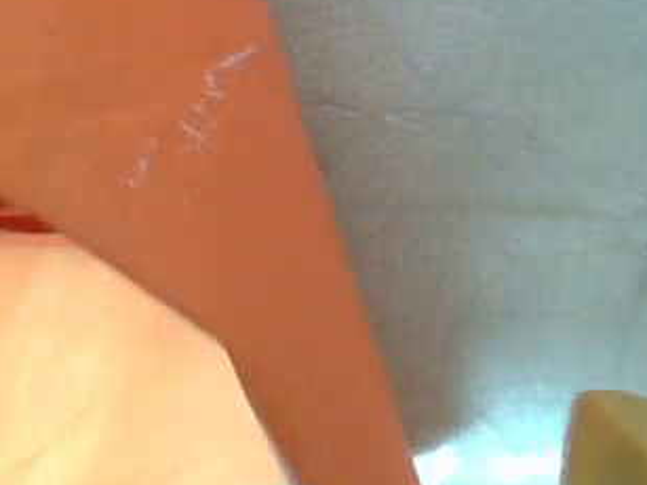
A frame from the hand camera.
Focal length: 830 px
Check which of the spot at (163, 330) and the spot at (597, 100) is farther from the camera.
the spot at (163, 330)
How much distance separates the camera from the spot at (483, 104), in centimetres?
11.5 cm
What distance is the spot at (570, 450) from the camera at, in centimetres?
10.1 cm
